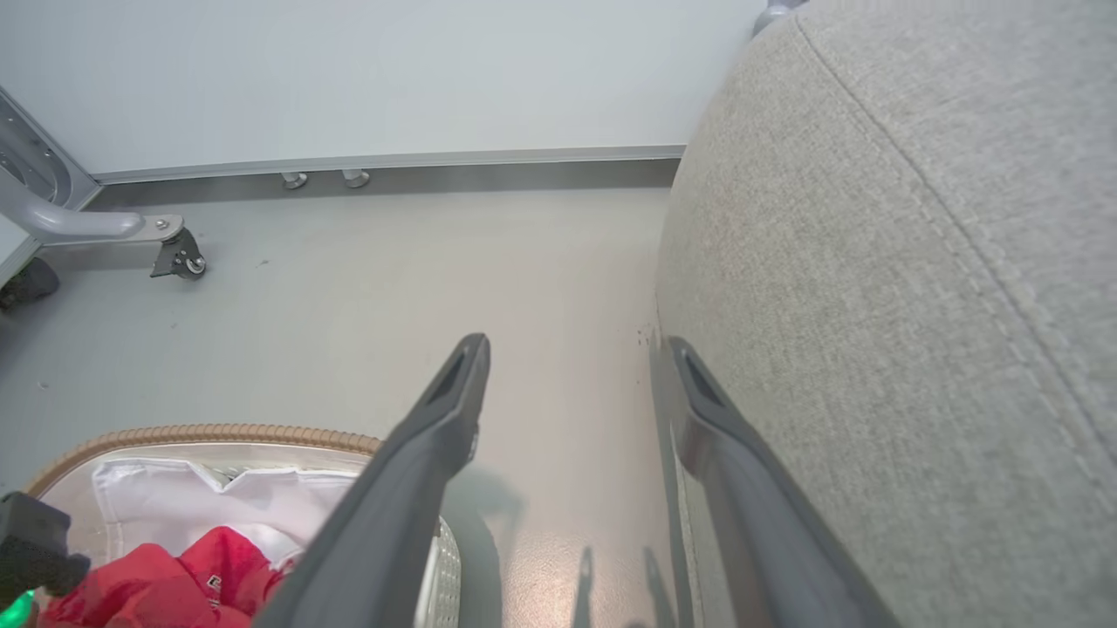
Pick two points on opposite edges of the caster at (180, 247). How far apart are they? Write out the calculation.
True size ≈ 6.2 cm
Edges: (178, 275), (182, 228)
Size in pixels = √((182 − 178)² + (275 − 228)²) = 47 px
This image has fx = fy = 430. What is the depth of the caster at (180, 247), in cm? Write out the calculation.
Depth = focal length × true size ÷ size in pixels = 430 × 6.2 ÷ 47 = 56.7 cm
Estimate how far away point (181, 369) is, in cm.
49.0
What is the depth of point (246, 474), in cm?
29.9
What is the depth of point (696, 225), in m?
0.23
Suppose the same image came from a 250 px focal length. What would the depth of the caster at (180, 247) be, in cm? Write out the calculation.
Depth = focal length × true size ÷ size in pixels = 250 × 6.2 ÷ 47 = 33.0 cm
